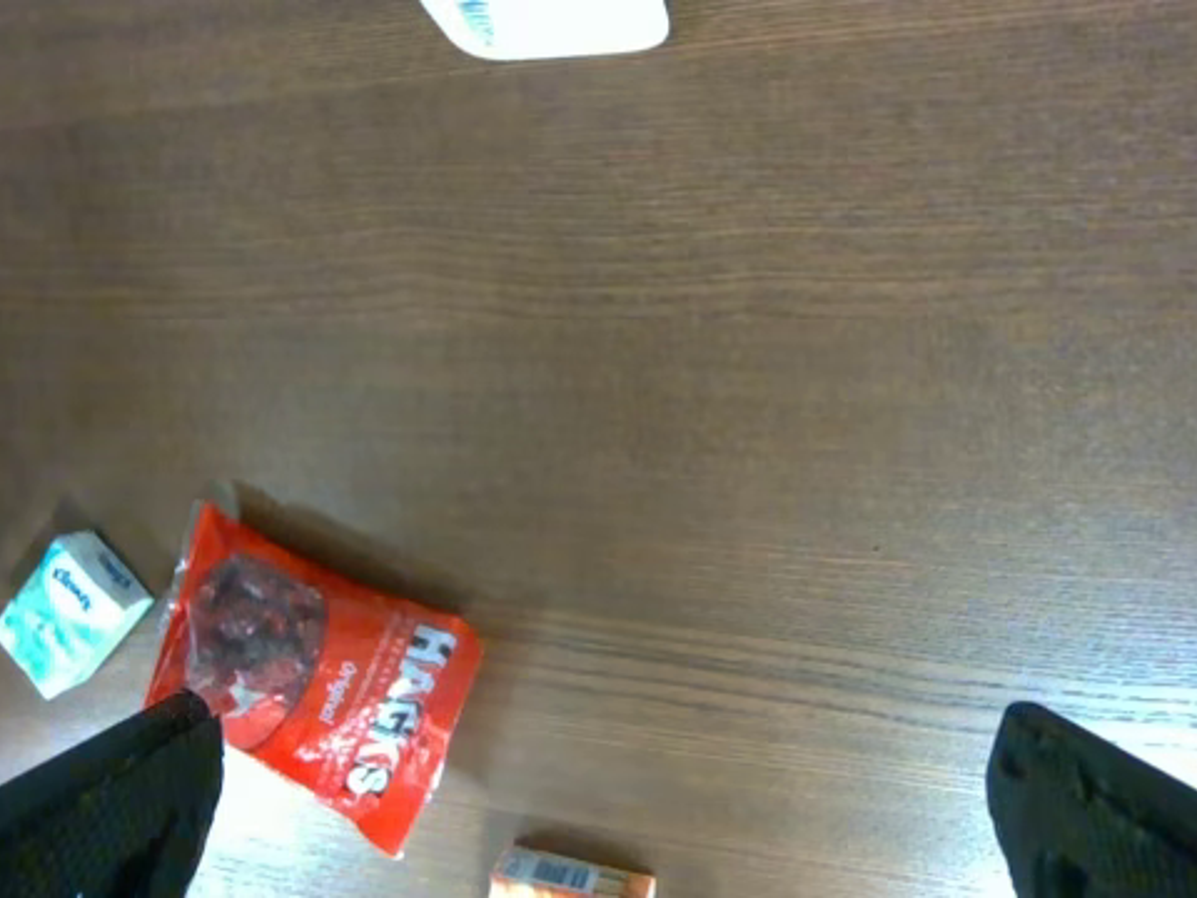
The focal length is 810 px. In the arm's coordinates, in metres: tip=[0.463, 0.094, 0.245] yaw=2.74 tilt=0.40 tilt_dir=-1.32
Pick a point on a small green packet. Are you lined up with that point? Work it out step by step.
Small green packet: pixel (78, 607)
Spot straight below the gripper: (753, 465)
Gap right in the picture ≈ -0.333 m
Gap up in the picture ≈ -0.084 m
Picture right, in the arm's axes = (cos(yaw), sin(yaw)) = (cos(2.74), sin(2.74)) = (-0.920, 0.391)
Picture up, in the arm's axes = (-sin(yaw), cos(yaw)) = (-0.391, -0.920)
Move = gap right × picture right + gap up × picture up = -0.333 × (-0.920, 0.391) + (-0.084) × (-0.391, -0.920) = (0.339, -0.053) m
Target = tip + move = (0.463, 0.094) + (0.339, -0.053) = (0.802, 0.041) m
Length of the move = √(0.339² + (-0.053)²) = 0.343 m
Lined up (within 0.02 m)? 0.343 ≥ 0.02, so no
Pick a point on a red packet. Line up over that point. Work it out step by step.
Red packet: pixel (327, 669)
Spot straight below the gripper: (753, 465)
Gap right in the picture ≈ -0.184 m
Gap up in the picture ≈ -0.098 m
Picture right, in the arm's axes = (cos(yaw), sin(yaw)) = (cos(2.74), sin(2.74)) = (-0.920, 0.391)
Picture up, in the arm's axes = (-sin(yaw), cos(yaw)) = (-0.391, -0.920)
Move = gap right × picture right + gap up × picture up = -0.184 × (-0.920, 0.391) + (-0.098) × (-0.391, -0.920) = (0.208, 0.018) m
Target = tip + move = (0.463, 0.094) + (0.208, 0.018) = (0.671, 0.112) m
Length of the move = √(0.208² + 0.018²) = 0.209 m
Lined up to begin with (within 0.02 m)? 0.209 ≥ 0.02, so no
